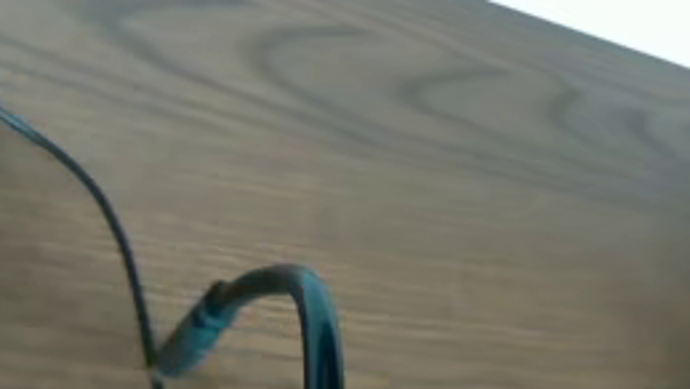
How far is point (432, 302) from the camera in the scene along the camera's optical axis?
0.491 meters

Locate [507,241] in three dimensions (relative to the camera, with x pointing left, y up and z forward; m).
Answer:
(-0.101, -0.030, 0.549)

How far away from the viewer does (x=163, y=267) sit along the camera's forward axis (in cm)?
41.0

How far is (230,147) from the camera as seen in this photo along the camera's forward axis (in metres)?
0.467

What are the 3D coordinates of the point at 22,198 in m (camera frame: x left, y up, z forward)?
(0.146, -0.002, 0.388)

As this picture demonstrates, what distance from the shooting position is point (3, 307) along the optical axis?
0.359 meters

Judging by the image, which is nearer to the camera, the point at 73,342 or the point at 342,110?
the point at 73,342

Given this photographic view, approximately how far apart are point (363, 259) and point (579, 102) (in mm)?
270

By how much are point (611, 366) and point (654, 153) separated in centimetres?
21.1

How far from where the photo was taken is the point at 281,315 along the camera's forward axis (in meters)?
0.431

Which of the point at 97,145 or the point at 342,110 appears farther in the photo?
the point at 342,110

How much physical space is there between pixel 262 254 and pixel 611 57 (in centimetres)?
40.0

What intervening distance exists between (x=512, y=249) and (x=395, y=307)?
11.1 cm

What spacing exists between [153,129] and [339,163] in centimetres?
11.2

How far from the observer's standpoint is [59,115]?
42.0cm

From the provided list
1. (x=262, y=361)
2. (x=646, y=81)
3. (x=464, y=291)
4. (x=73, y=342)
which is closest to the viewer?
(x=73, y=342)

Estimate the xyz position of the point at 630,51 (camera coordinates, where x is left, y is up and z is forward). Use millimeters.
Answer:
(-233, 115, 739)

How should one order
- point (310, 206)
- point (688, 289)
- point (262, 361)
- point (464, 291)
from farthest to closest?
point (688, 289)
point (464, 291)
point (310, 206)
point (262, 361)

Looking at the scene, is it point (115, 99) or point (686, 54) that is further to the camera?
point (686, 54)

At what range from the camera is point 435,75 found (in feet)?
1.931

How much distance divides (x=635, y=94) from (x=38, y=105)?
0.482 m

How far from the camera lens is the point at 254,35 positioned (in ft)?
1.692

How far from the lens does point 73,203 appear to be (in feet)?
1.316
